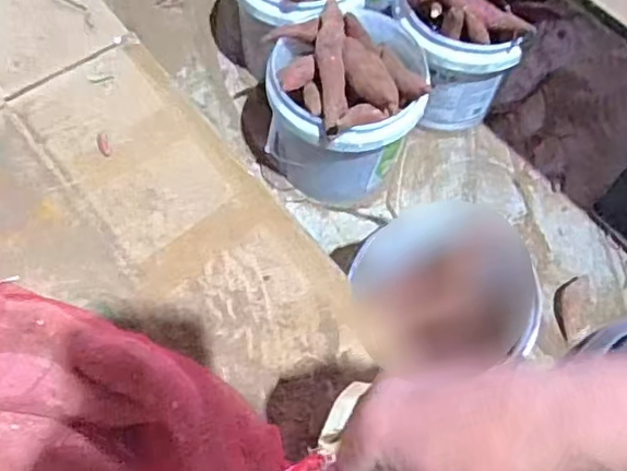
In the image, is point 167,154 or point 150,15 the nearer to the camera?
point 167,154

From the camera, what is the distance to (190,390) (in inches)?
17.44

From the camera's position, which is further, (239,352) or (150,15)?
(150,15)

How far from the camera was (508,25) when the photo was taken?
0.889 meters

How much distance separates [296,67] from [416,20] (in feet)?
0.622

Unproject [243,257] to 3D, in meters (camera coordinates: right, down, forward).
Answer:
(-0.063, 0.020, 0.567)

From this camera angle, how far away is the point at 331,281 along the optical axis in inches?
21.93

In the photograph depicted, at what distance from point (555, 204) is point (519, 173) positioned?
75 millimetres

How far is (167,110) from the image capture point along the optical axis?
634 mm

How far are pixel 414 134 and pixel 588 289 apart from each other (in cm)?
35.5

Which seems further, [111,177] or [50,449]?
[111,177]

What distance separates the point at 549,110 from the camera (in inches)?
44.48

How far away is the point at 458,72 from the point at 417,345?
1.311 feet

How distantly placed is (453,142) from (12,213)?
707mm

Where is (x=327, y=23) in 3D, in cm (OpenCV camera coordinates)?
(1.6, -26.7, 83.8)

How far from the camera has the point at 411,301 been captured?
760 millimetres

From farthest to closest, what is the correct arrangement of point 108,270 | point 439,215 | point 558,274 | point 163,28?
point 163,28, point 558,274, point 439,215, point 108,270

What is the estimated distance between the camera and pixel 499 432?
26.5 centimetres

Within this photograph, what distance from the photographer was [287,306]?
545 mm

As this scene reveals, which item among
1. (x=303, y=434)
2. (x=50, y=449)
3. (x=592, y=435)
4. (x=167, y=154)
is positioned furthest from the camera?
(x=167, y=154)

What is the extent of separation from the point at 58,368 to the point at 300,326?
19.8cm

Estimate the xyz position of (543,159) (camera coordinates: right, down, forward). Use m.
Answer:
(0.366, -0.119, 1.046)

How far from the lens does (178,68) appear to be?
1.095m
